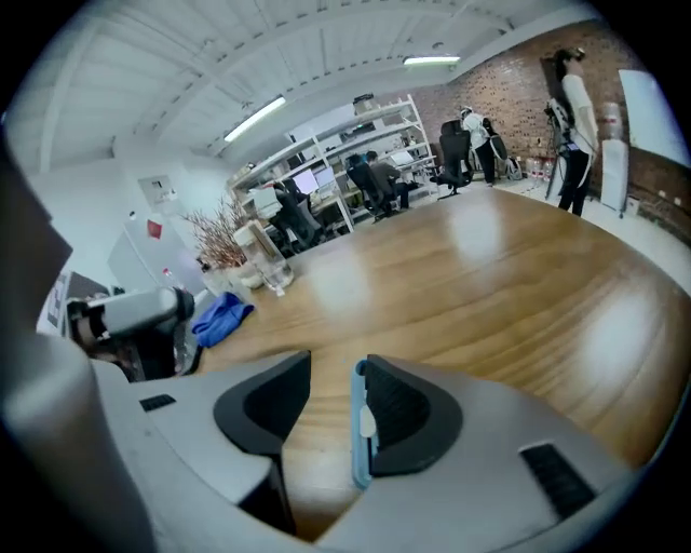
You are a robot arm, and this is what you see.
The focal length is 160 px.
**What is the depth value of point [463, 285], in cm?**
17.0 cm

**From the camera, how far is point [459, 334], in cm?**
13.2 cm

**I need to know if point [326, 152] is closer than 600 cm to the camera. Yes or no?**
Yes

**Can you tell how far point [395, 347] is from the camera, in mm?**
152 mm

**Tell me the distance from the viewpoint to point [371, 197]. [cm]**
216.6 cm

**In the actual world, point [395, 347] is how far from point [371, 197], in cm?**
236.0 cm

